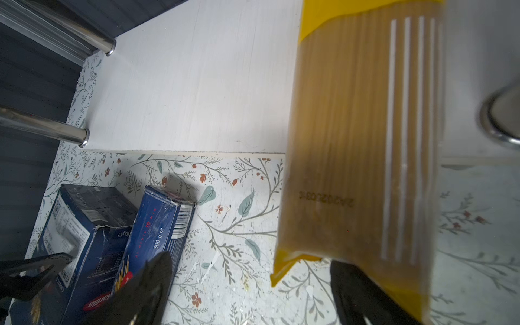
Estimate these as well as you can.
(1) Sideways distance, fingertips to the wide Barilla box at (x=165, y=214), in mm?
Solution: left 101
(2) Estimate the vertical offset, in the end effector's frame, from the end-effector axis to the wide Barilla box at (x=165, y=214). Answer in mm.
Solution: down 70
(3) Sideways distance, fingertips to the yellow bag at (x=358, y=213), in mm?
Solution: right 50
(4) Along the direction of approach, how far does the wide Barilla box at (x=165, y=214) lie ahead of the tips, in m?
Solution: 0.108
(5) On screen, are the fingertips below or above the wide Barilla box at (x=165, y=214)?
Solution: below
